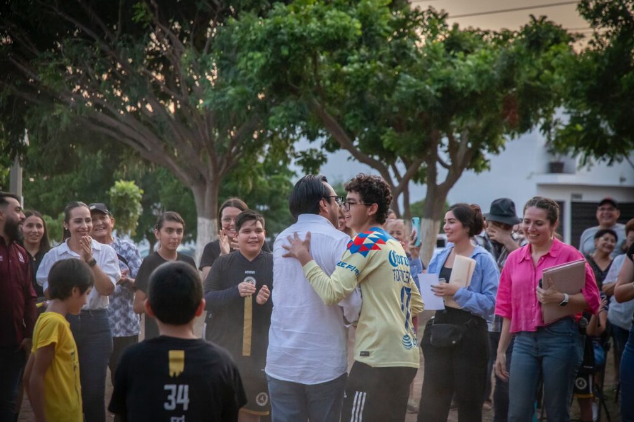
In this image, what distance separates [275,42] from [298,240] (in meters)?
11.2

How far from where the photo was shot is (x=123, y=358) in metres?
3.26

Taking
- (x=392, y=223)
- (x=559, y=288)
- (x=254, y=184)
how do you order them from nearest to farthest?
(x=559, y=288) < (x=392, y=223) < (x=254, y=184)

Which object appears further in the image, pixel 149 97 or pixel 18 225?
pixel 149 97

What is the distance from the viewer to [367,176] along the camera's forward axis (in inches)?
185

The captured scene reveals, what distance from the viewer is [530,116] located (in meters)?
17.3

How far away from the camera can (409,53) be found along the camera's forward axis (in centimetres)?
1711

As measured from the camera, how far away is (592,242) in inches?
383

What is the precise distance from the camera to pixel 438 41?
58.3ft

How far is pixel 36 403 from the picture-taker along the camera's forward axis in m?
4.36

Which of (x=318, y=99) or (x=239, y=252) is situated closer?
(x=239, y=252)

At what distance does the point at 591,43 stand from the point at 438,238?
55.4ft

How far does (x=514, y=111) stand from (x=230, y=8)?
6724mm

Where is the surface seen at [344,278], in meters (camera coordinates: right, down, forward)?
(0.15, 0.36, 4.27)

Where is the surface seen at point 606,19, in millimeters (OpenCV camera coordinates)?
(5243, -3463, 14350)

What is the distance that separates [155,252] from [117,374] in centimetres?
370

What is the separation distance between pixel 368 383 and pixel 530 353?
1.37 metres

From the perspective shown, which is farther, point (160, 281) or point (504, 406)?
point (504, 406)

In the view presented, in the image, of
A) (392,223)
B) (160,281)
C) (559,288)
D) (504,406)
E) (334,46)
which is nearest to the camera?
(160,281)

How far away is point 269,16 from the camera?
16131 millimetres

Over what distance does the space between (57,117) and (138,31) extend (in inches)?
121

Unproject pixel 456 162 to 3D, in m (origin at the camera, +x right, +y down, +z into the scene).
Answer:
(3.37, -1.17, 19.16)

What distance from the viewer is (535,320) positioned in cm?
519
